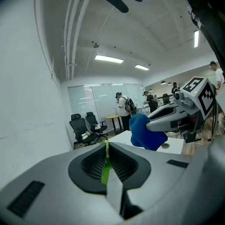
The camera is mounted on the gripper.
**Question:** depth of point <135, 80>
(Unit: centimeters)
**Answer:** About 461.3 cm.

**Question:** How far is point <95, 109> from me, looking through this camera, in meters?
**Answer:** It's about 2.928 m away.

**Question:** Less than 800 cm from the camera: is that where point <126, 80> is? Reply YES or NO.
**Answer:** YES.

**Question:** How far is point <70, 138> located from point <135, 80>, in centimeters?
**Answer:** Close to 537.2 cm.

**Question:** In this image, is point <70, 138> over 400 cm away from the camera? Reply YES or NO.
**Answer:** NO.

